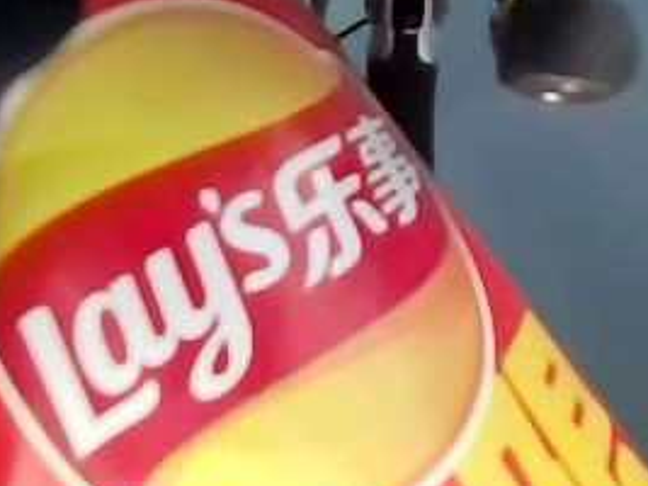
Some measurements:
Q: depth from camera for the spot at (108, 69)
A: Somewhere near 3.0 inches.
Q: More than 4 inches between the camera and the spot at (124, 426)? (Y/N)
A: N
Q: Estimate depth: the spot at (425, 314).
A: It's 3.2 inches away.
